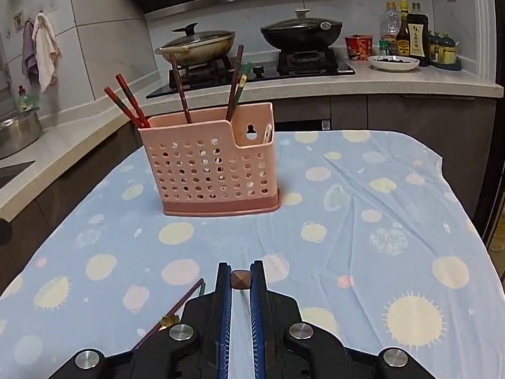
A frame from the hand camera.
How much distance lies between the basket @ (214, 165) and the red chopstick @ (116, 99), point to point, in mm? 167mm
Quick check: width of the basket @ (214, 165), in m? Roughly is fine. 0.18m
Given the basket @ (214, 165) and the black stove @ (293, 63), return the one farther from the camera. the black stove
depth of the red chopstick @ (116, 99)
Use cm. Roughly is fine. 38cm
